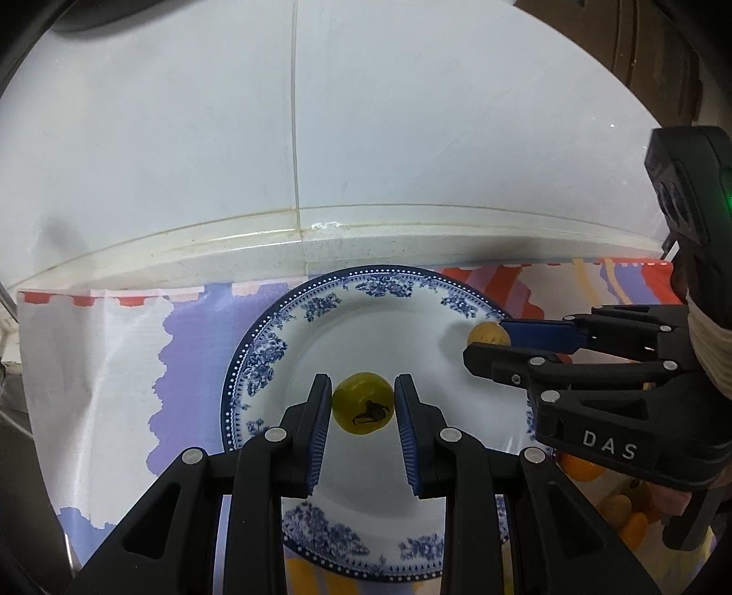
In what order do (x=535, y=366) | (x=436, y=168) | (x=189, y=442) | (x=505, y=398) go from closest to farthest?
(x=535, y=366) < (x=189, y=442) < (x=505, y=398) < (x=436, y=168)

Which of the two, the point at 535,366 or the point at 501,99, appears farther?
the point at 501,99

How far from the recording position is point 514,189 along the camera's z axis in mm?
210

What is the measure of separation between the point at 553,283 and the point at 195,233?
342 mm

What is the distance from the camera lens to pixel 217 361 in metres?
0.174

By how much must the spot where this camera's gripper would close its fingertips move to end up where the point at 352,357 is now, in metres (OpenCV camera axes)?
(-0.006, -0.004, 0.053)

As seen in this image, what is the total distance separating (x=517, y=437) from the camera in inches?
5.79

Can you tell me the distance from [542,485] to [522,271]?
24.9 centimetres

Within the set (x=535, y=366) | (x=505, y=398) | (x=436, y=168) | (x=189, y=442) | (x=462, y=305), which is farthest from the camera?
(x=462, y=305)

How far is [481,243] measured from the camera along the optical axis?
234mm

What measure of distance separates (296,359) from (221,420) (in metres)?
0.063

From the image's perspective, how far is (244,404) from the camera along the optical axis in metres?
0.148

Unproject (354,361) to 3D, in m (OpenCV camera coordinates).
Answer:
(-0.005, 0.033, 0.181)

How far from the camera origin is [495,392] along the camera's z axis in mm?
170

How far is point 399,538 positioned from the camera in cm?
10.8

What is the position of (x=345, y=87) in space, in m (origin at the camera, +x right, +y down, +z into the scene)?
(-0.010, -0.135, 0.131)

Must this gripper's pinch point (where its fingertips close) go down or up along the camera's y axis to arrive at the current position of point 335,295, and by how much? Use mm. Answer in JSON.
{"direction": "up", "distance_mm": 46}

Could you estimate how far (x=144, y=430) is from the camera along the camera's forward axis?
13.4 cm

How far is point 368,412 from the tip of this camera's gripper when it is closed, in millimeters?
18

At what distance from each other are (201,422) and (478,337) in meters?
0.180

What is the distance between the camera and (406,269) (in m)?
0.228

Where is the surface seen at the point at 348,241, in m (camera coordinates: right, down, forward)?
(-0.011, -0.052, 0.209)

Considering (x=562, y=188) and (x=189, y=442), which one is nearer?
(x=189, y=442)

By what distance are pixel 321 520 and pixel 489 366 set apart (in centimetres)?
11.7

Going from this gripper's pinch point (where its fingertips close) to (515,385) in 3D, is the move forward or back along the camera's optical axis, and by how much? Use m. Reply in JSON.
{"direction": "back", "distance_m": 0.019}

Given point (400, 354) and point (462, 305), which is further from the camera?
point (462, 305)

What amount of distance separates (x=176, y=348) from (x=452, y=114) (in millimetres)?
261
